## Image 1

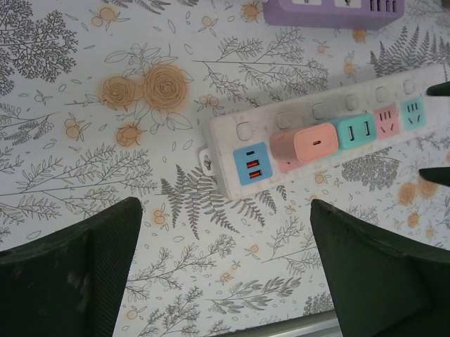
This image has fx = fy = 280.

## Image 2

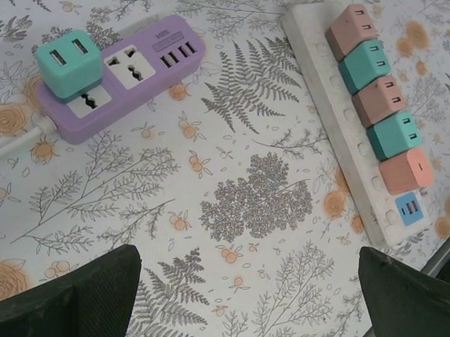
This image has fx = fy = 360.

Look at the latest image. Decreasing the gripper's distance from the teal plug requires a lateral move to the left.
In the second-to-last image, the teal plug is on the right.
